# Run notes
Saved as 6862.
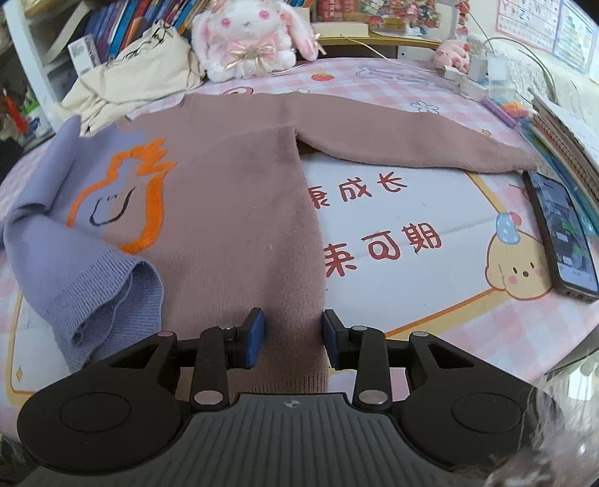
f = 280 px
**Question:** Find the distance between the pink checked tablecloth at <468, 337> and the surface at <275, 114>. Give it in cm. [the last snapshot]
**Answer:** 29.5 cm

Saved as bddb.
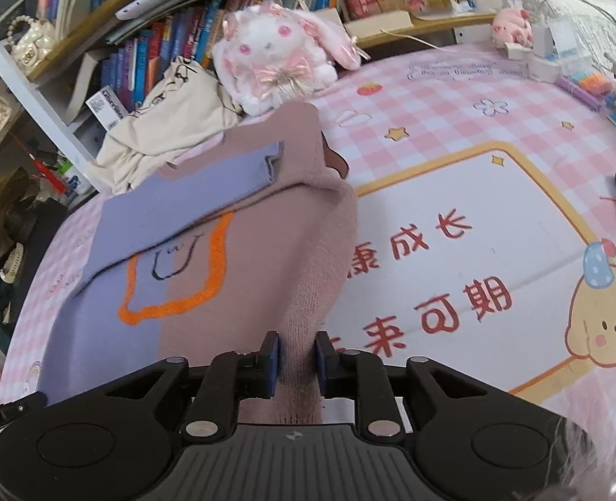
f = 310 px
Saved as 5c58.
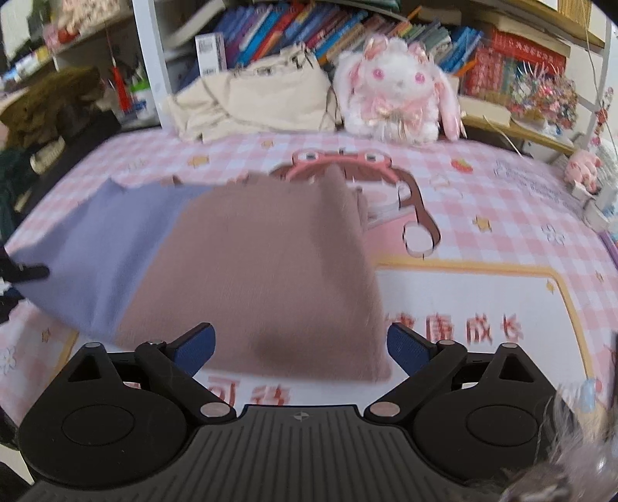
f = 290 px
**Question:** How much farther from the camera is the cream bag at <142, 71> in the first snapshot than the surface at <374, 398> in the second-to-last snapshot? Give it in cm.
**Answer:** 31.8 cm

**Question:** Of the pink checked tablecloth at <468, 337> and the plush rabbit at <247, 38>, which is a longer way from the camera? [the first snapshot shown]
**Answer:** The plush rabbit

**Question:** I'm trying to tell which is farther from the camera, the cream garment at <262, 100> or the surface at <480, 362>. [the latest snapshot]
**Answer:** The cream garment at <262, 100>

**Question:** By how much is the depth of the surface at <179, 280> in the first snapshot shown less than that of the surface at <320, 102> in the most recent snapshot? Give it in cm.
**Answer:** 24.1 cm

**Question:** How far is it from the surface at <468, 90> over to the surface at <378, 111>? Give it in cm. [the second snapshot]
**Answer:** 12.3 cm

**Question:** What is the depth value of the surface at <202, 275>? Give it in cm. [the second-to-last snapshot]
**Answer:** 25.6 cm

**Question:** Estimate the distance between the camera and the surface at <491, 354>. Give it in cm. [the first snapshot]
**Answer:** 13.8 cm

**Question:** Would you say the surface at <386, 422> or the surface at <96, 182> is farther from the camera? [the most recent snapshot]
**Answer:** The surface at <96, 182>

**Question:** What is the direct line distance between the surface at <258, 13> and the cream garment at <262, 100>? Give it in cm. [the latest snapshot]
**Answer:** 20.4 cm

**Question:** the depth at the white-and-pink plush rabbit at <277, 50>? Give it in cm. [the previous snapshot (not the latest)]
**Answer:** 36.7 cm

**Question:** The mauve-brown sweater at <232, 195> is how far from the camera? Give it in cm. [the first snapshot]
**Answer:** 22.5 cm

